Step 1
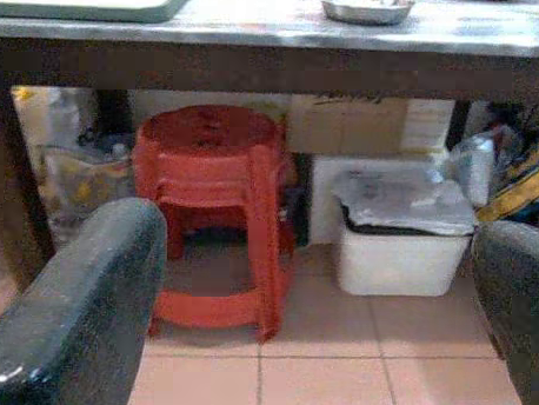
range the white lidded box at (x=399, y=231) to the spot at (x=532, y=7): 0.523 m.
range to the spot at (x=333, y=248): 1.331 m.
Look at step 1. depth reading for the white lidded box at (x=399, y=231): 1.086 m.
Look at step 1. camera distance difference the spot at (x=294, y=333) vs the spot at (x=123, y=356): 1.041 m.
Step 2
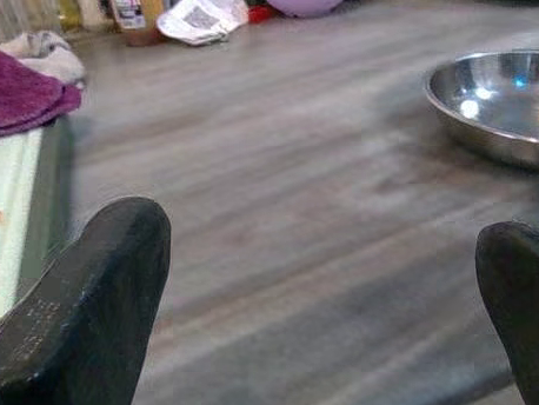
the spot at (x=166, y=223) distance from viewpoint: 0.100 m.
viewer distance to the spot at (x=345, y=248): 0.223 m.
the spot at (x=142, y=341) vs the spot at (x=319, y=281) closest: The spot at (x=142, y=341).
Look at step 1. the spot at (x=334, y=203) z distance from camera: 1.298 m.
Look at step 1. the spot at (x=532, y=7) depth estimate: 0.892 m.
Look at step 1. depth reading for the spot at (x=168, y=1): 0.695 m.
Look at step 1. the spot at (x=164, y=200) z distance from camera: 0.916 m.
